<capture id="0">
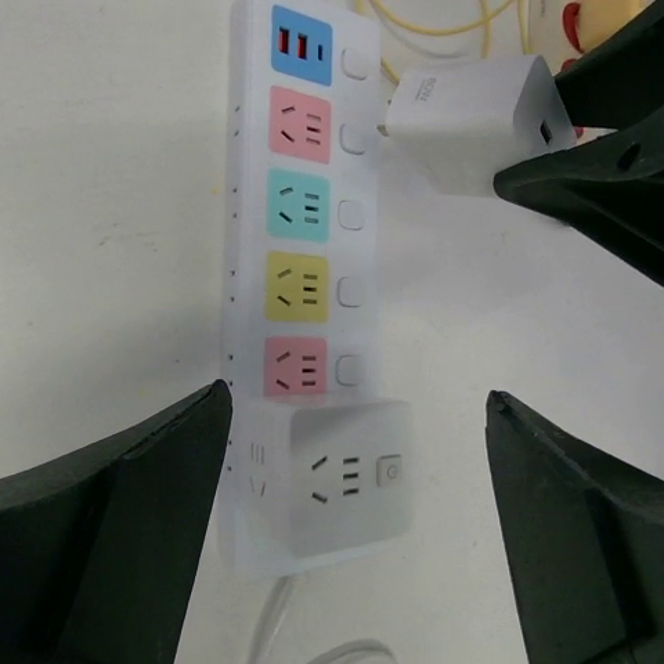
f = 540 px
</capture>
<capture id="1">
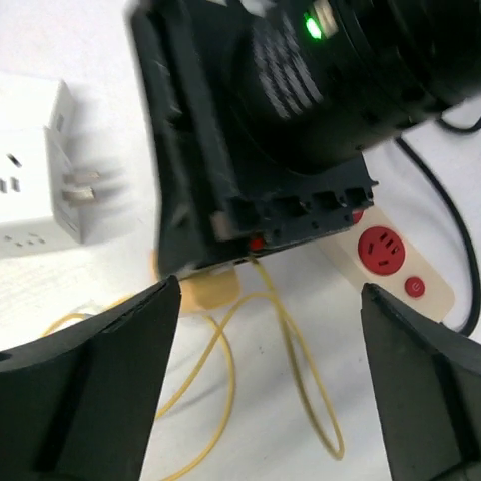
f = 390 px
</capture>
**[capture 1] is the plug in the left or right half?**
left

